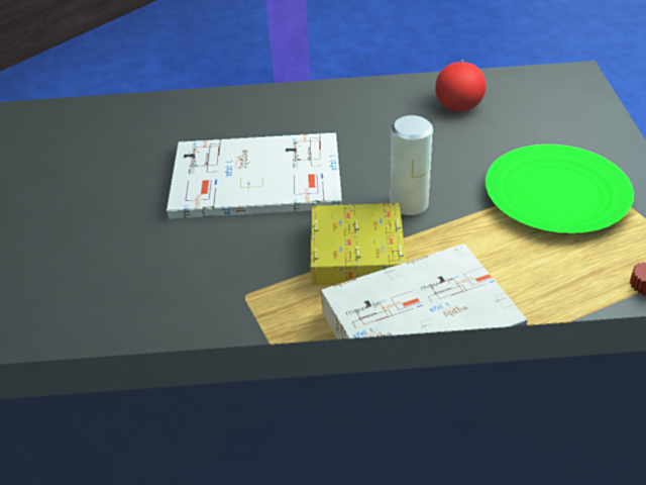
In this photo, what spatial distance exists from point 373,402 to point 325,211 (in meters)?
0.715

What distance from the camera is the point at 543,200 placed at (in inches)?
43.72

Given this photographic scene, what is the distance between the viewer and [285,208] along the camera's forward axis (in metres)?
1.119

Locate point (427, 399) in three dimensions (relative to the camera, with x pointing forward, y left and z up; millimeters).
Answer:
(363, -47, -71)

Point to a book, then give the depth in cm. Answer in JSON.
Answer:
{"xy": [254, 176], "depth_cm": 116.4}

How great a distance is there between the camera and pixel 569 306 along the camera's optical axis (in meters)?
0.965

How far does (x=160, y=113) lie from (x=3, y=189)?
0.283 metres

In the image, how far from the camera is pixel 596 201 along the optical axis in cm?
110.4

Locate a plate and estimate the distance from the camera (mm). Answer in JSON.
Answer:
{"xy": [559, 188], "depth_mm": 1129}

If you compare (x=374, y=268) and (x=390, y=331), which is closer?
(x=390, y=331)

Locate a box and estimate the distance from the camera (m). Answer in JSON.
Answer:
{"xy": [354, 241], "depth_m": 1.020}

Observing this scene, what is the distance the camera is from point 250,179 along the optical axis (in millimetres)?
1159

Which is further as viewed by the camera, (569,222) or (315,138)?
(315,138)

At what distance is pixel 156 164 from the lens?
48.17 inches

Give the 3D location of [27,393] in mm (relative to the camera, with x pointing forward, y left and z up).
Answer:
(347, 128, -66)

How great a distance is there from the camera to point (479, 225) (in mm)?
1083

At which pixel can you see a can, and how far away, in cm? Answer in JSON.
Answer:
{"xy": [411, 164], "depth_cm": 104.1}

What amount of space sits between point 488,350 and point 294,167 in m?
0.846

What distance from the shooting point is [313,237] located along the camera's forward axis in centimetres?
103.0

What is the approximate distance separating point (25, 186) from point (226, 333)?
45.1 centimetres

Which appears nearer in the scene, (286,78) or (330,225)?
(330,225)
